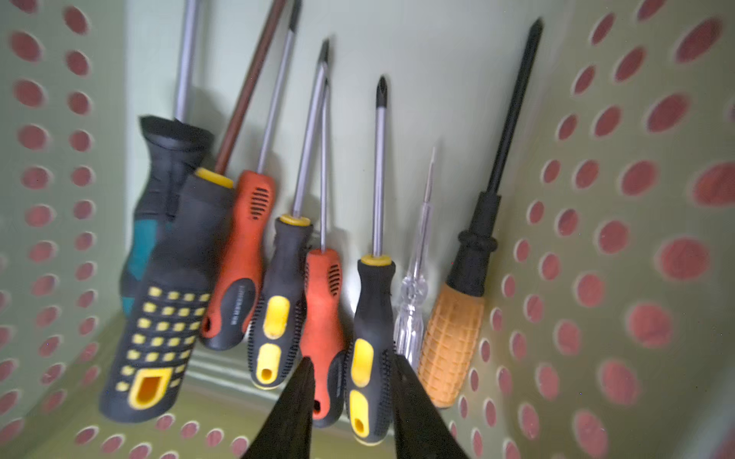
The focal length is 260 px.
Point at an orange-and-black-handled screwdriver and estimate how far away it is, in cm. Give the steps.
Position in the image: (322, 338)
Edge pixels: (323, 103), (323, 427)
Size in pixels = 427 - 103 = 324 px
Actual size ≈ 14.3 cm
Depth = focal length * actual size / size in pixels = 260 * 14.3 / 324 = 11.5 cm
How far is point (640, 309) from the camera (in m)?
0.060
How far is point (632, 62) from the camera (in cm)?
7.3
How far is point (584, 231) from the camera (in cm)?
7.8
